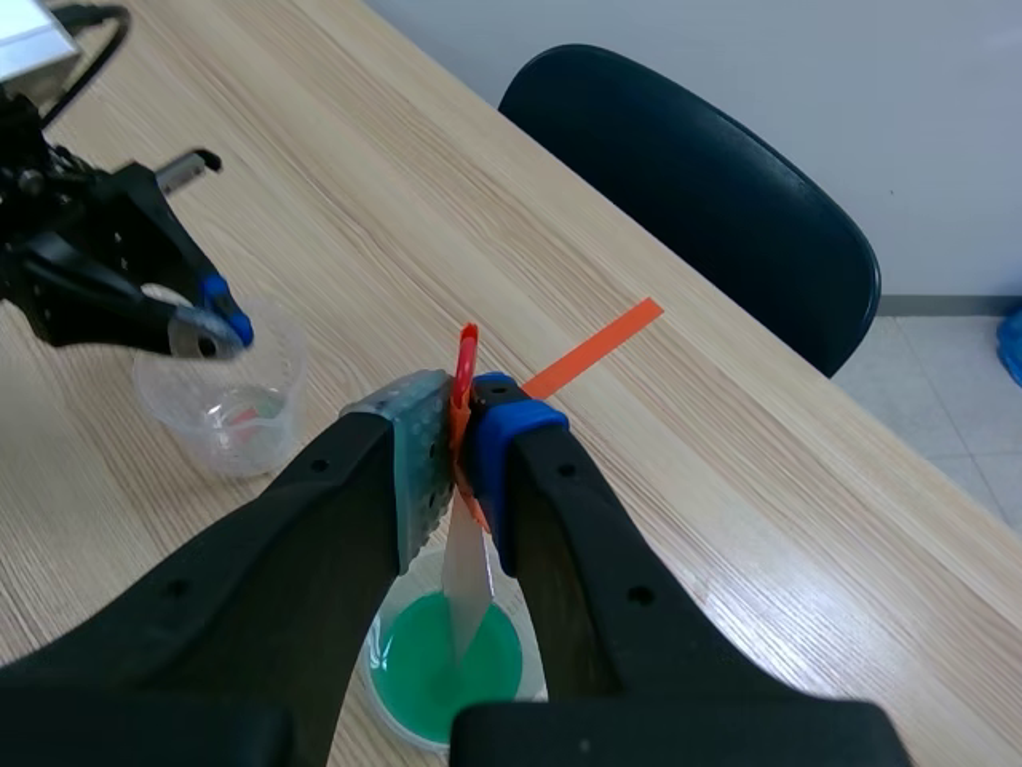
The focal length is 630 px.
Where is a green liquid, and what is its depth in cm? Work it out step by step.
Pixel: (423, 691)
Edge pixels: (383, 704), (508, 620)
Apparent size = √((508 - 383)² + (704 - 620)²) = 151 px
Real size ≈ 8.1 cm
Depth = focal length × real size / apparent size = 630 × 8.1 / 151 = 33.8 cm
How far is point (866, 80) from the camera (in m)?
1.009
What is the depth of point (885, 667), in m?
0.408
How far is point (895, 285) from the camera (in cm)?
149.8
